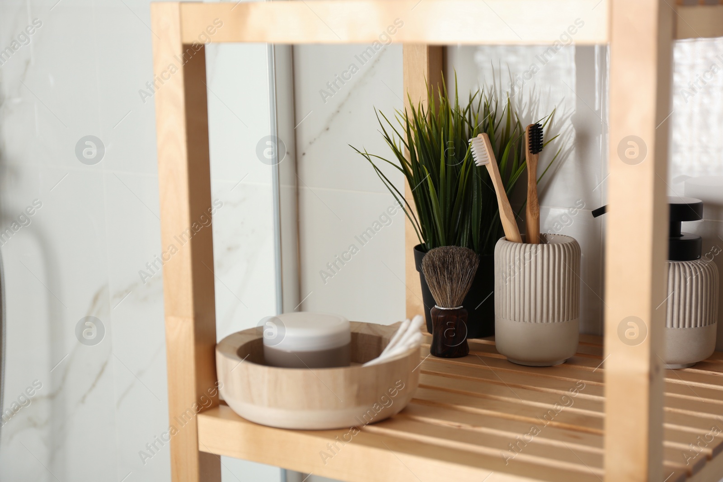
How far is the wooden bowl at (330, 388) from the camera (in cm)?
135.8
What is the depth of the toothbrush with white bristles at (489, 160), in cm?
151.6
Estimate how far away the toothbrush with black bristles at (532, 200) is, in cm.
152.1
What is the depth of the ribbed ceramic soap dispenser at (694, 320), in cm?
147.2
